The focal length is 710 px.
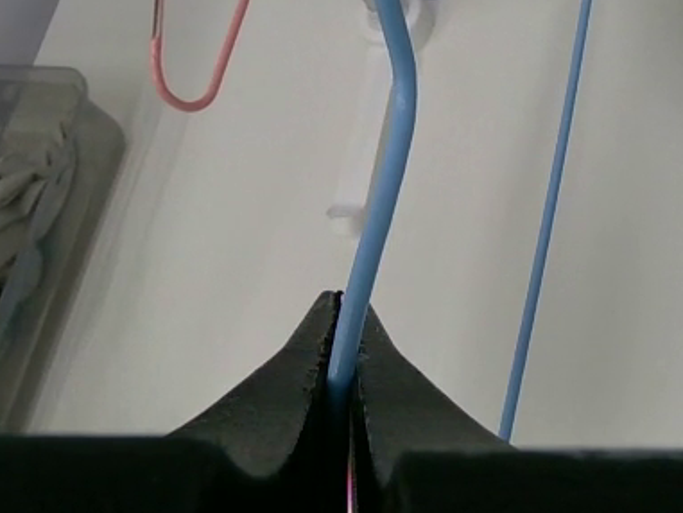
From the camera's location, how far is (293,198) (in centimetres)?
58.4

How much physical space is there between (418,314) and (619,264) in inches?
5.47

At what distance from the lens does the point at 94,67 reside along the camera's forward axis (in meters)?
0.783

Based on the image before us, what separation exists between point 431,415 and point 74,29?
0.860 meters

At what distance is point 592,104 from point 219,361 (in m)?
0.345

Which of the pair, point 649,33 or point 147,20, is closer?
point 649,33

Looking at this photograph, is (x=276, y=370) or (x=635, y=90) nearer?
(x=276, y=370)

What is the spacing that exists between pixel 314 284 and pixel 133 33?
40.2 cm

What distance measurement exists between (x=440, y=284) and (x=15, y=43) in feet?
2.304

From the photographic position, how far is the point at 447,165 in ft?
1.702

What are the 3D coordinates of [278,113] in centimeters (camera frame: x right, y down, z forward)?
(-5.6, -12.7, 61.9)

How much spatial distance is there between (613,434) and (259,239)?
31.1cm

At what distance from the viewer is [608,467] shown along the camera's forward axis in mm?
34

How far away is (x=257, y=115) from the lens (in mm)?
632

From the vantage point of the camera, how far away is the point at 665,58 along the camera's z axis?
45.8cm

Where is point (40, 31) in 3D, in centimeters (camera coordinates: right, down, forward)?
(-40.2, -30.0, 92.2)

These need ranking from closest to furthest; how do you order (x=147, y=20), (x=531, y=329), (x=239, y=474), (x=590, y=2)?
(x=239, y=474) → (x=531, y=329) → (x=590, y=2) → (x=147, y=20)

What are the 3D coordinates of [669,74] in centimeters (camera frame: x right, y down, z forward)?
(21.9, -12.1, 45.4)

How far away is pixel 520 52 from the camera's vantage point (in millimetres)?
514

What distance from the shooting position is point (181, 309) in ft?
2.005

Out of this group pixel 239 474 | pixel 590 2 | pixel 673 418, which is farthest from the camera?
pixel 590 2

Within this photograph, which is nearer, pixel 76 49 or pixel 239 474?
pixel 239 474

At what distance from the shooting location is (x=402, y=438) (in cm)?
7.8
